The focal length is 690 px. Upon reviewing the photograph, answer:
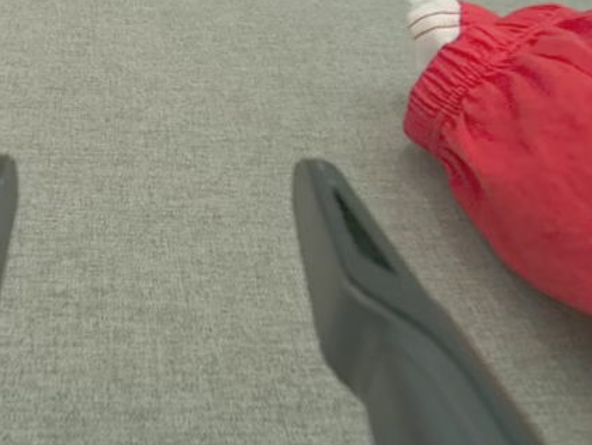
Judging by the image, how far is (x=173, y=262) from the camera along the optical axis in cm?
21.7

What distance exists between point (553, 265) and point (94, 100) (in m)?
0.17

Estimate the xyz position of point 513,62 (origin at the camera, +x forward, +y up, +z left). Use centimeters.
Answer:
(23.0, 5.1, -6.7)

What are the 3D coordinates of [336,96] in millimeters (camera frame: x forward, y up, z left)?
(301, 55, -17)

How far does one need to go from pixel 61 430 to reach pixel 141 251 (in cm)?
6.3

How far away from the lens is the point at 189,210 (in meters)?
0.23

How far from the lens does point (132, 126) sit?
0.848 ft

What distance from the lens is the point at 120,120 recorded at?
25.9cm

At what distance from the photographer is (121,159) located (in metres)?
0.24

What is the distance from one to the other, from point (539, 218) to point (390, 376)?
0.494 ft

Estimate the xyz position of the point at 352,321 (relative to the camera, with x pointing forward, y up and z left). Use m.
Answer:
(0.087, -0.011, -0.006)

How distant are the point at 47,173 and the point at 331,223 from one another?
16.4 centimetres

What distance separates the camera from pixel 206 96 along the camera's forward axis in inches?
11.11

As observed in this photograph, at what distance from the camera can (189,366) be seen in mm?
195

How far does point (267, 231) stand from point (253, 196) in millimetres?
17

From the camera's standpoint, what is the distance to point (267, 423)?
0.19 m

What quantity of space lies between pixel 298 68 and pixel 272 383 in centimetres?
16.2

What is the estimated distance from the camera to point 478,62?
0.24 metres
